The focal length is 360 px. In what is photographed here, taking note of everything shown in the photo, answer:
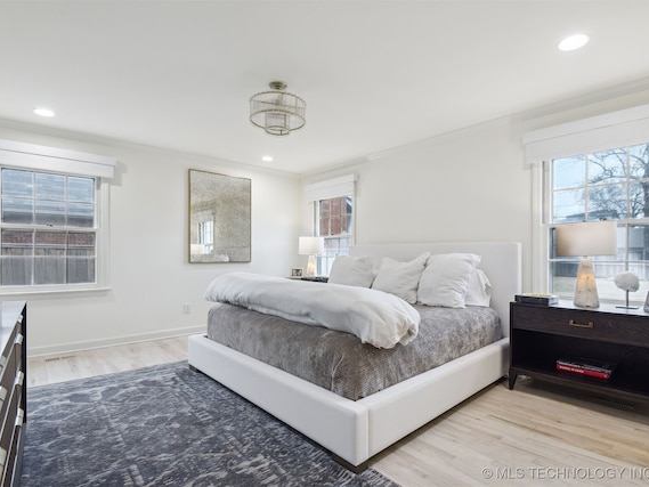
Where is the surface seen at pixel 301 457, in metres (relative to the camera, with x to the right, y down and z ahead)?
(-0.12, 1.13, 1.89)

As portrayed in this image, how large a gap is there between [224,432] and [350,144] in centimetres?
336

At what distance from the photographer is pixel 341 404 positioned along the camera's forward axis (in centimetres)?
179

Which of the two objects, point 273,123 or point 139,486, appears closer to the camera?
point 139,486

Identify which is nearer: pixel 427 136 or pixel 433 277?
pixel 433 277

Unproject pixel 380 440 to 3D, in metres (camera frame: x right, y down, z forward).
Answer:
(0.29, 1.01, 1.84)

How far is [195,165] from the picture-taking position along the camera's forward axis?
15.9 ft

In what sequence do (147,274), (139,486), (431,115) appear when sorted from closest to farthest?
(139,486), (431,115), (147,274)

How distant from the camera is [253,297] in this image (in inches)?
107

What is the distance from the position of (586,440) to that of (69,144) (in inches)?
205

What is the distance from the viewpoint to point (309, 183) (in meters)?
5.86

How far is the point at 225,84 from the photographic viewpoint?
281 centimetres

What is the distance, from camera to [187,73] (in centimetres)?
263

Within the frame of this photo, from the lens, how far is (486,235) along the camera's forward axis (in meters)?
3.64

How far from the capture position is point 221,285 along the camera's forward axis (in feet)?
10.5

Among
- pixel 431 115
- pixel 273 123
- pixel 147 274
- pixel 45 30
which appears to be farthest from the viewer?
pixel 147 274

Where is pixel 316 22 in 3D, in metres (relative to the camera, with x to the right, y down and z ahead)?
(-0.05, -1.26, 2.05)

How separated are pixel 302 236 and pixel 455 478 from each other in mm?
4345

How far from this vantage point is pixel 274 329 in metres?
2.41

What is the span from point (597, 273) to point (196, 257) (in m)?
4.41

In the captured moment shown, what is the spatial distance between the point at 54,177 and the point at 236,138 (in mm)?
1999

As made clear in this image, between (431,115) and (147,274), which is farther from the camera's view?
(147,274)

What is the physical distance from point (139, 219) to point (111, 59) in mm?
2314
